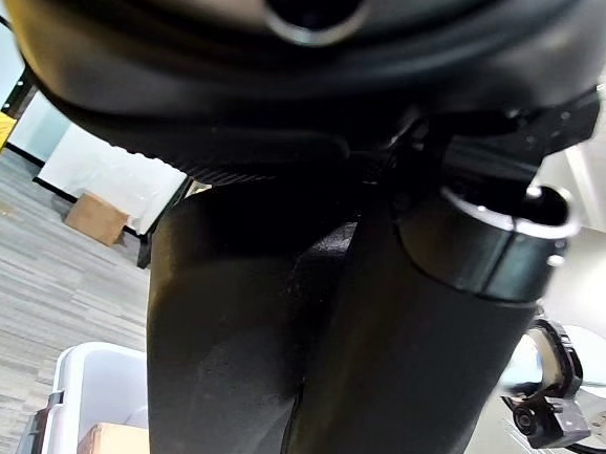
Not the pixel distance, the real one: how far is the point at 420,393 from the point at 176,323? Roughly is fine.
about 6 centimetres

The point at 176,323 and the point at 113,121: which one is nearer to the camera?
the point at 113,121

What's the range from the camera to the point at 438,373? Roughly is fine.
about 6 centimetres

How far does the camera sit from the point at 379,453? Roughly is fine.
about 7 centimetres

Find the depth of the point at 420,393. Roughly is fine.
about 6 centimetres

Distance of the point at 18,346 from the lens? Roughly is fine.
about 91 centimetres

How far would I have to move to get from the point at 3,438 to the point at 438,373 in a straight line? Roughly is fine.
about 107 centimetres

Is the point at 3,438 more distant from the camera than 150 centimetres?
no

